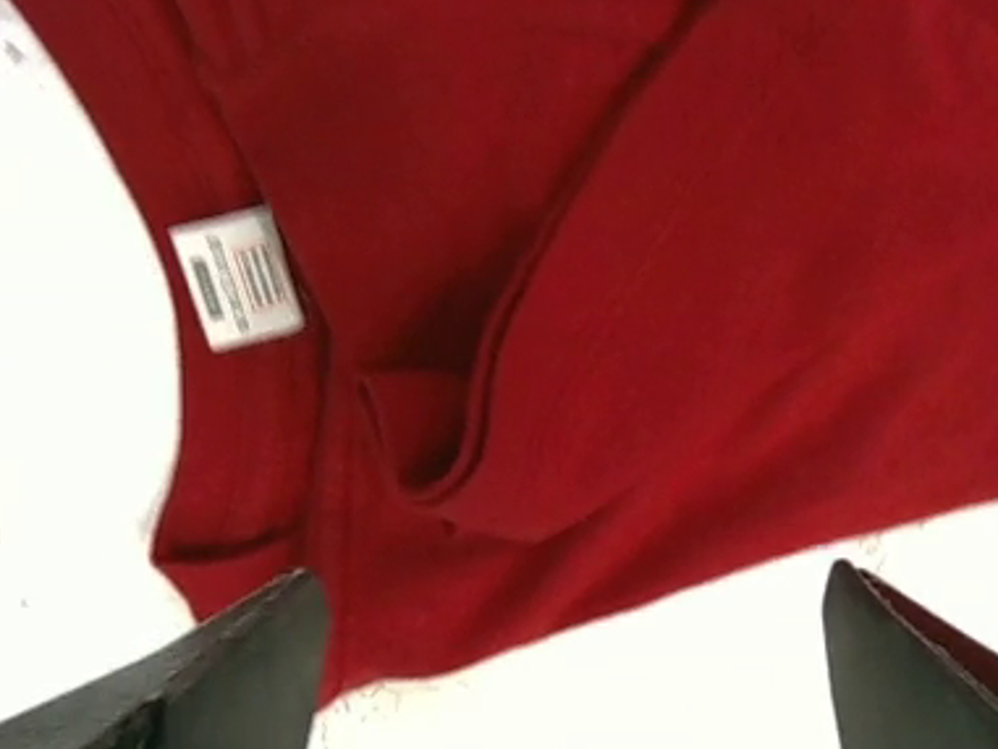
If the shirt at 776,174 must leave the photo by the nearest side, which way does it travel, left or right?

Right

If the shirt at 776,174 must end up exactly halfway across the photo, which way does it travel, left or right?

Left

